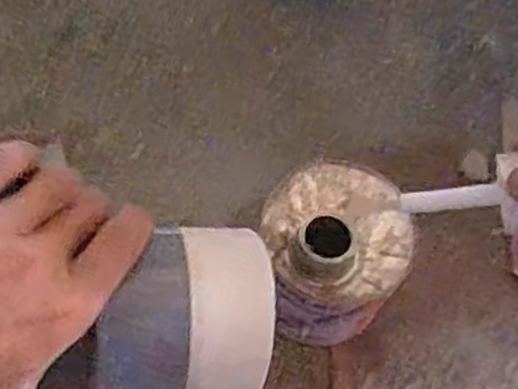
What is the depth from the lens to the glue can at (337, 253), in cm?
52.4
